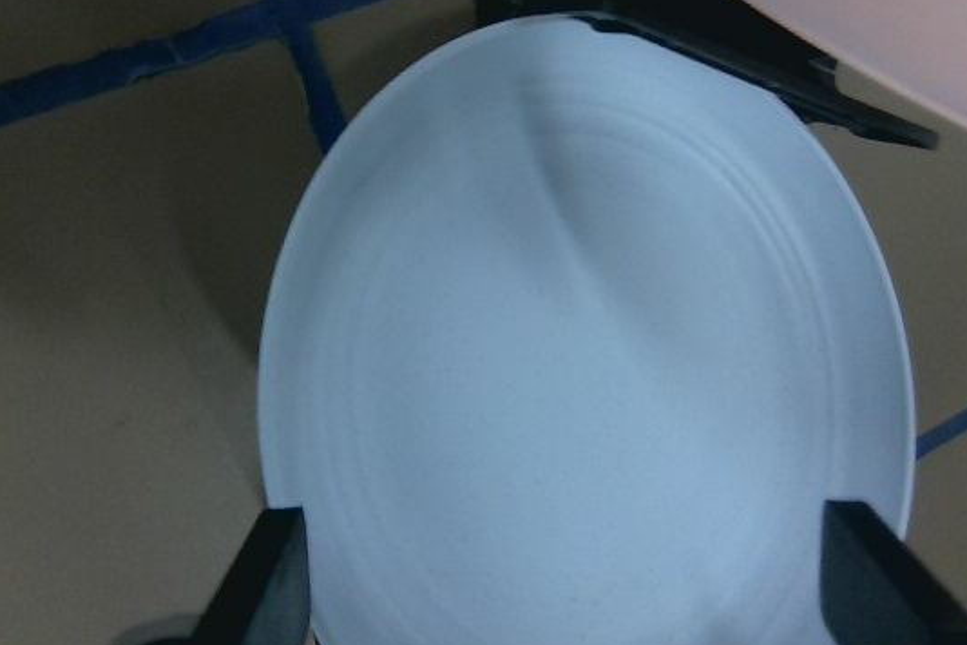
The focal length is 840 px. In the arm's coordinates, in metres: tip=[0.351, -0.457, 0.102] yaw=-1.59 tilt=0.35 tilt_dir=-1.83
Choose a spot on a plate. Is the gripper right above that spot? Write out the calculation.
Plate: at (585, 343)
Where the gripper would land: (441, 380)
Offset right in the picture ~ 0.046 m
Offset up in the picture ~ 0.004 m
Picture right, in the arm's axes = (cos(yaw), sin(yaw)) = (cos(-1.59), sin(-1.59)) = (-0.019, -1.000)
Picture up, in the arm's axes = (-sin(yaw), cos(yaw)) = (1.000, -0.019)
Move = offset right * picture right + offset up * picture up = 0.046 * (-0.019, -1.000) + 0.004 * (1.000, -0.019) = (0.003, -0.046) m
New position = tip + move = (0.351, -0.457) + (0.003, -0.046) = (0.354, -0.503) m
Distance to move = sqrt(0.003**2 + (-0.046)**2) = 0.046 m
Lined up (within 0.02 m)? 0.046 >= 0.02, so no
